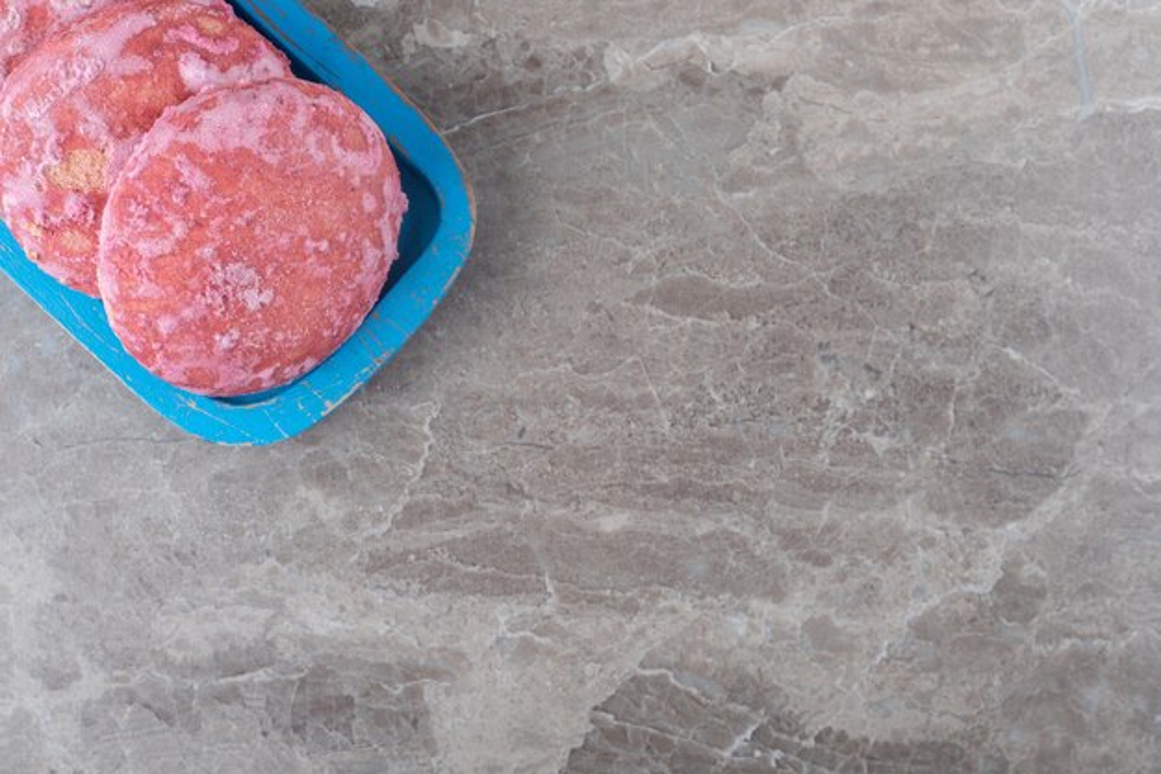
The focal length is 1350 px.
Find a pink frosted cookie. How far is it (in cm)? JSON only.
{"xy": [251, 236], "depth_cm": 30.0}
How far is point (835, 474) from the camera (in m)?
0.372
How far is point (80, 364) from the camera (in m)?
0.378
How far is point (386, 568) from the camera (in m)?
0.379
